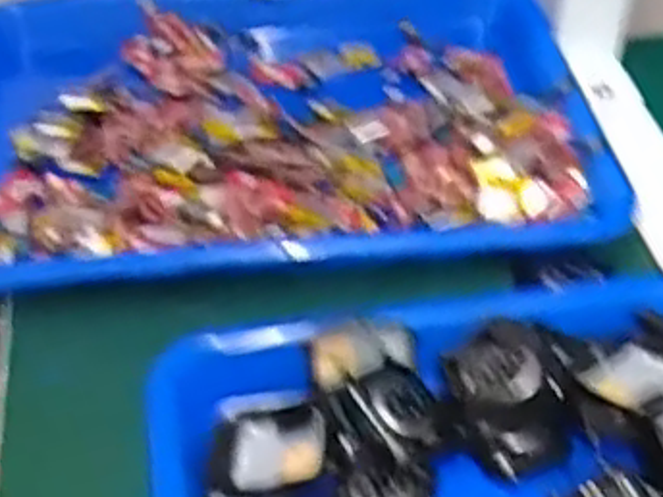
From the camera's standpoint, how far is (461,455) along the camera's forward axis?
407 millimetres

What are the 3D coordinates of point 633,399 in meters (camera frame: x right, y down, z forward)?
(0.111, 0.056, 0.401)

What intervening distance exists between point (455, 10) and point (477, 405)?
1.046 feet

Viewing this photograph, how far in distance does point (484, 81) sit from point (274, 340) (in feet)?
0.73

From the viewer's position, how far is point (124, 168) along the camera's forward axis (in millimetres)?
537

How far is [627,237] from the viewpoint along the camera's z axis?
483 mm

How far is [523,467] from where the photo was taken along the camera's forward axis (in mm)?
410

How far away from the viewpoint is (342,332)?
433 millimetres

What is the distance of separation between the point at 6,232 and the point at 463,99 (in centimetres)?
24.2

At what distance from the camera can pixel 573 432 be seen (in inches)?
16.45

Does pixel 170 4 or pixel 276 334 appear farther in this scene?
pixel 170 4

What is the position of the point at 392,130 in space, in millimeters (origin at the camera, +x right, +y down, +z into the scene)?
(31, -61, 559)

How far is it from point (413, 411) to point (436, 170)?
5.97 inches

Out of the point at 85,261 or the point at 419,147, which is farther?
the point at 419,147

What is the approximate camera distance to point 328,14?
0.65m

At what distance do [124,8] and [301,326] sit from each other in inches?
11.85

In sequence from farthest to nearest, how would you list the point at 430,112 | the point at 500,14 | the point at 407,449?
the point at 500,14, the point at 430,112, the point at 407,449

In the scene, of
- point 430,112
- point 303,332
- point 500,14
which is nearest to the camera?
point 303,332

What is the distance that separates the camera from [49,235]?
501 millimetres

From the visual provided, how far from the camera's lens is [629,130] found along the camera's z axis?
605 mm

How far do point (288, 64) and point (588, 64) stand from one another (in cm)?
16.8

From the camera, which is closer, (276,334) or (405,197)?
(276,334)

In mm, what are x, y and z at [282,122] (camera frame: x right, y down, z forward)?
(-25, -64, 554)
